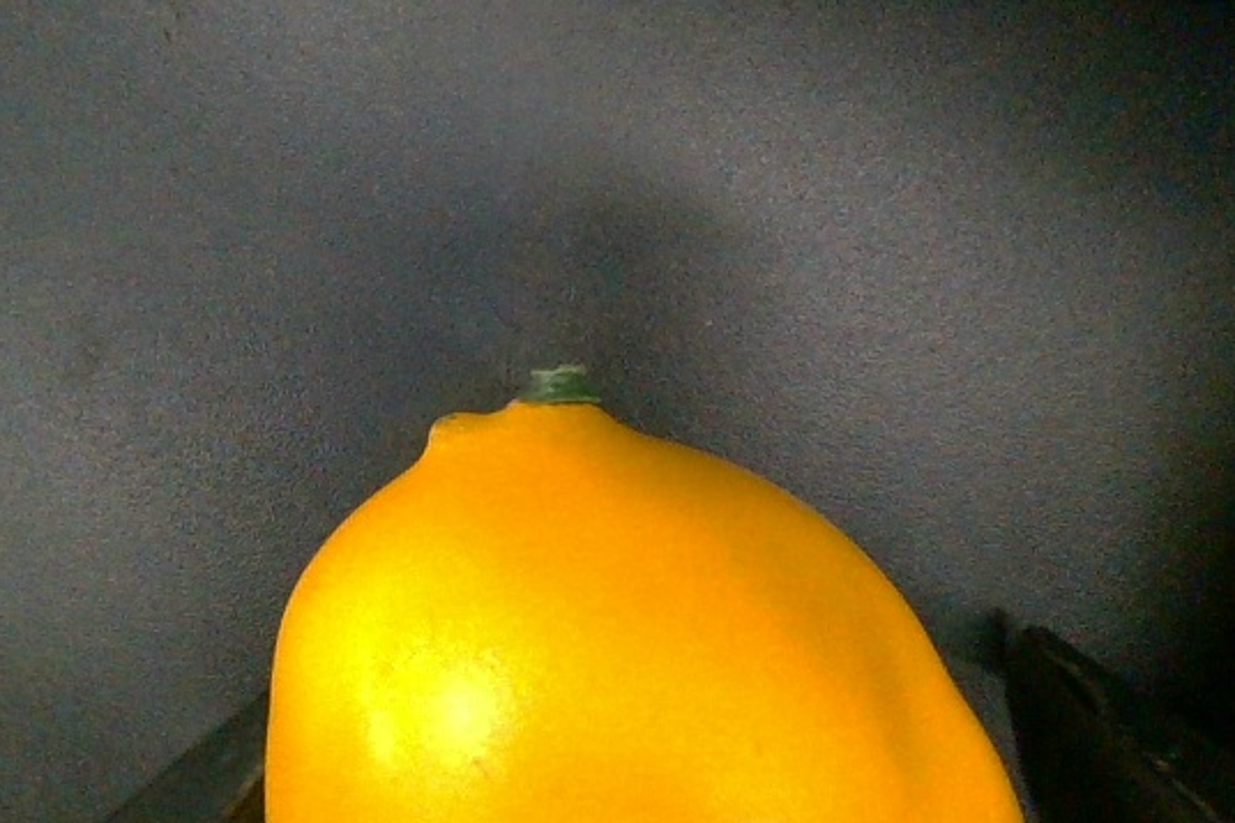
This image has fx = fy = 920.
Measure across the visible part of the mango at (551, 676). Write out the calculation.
Real size: about 5.4 cm
Edge pixels: (273, 676), (950, 676)
Size in pixels = 950 - 273 = 677 px
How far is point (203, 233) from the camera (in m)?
0.099
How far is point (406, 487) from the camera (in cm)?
7.3
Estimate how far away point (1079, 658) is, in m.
0.090
